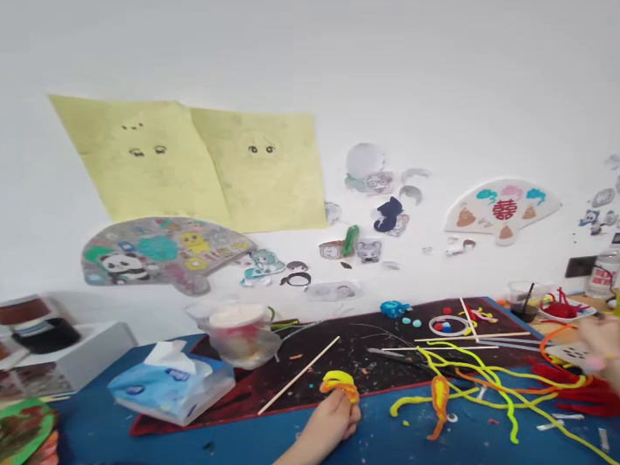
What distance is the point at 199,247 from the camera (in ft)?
2.21

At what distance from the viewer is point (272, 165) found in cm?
62.5

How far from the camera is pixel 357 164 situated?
1.994 feet

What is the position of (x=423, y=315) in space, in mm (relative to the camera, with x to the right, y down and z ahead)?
(270, 262, 590)

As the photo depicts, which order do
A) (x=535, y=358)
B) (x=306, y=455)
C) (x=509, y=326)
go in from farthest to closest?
(x=509, y=326) → (x=535, y=358) → (x=306, y=455)

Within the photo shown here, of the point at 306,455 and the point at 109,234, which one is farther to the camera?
the point at 109,234

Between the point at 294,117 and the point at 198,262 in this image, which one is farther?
the point at 198,262

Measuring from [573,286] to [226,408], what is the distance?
0.99m

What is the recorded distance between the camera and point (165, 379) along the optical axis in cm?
44.5

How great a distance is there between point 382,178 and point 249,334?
49.3 cm

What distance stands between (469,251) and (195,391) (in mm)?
672

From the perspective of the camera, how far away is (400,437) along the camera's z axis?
299 millimetres

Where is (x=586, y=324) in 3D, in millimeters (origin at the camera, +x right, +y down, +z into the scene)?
(412, 178, 303)

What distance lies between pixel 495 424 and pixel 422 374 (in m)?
0.14

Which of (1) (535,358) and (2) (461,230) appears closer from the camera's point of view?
(1) (535,358)

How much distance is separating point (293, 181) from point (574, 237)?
0.80m

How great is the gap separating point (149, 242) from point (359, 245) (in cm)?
43.3

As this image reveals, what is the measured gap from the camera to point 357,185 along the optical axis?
623mm

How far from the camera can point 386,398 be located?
37.1cm

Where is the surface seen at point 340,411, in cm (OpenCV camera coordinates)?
(3.5, 29.6, 31.0)

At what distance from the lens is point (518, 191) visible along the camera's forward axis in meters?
0.61

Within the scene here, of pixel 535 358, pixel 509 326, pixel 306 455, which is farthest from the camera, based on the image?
pixel 509 326

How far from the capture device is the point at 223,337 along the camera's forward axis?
506 mm
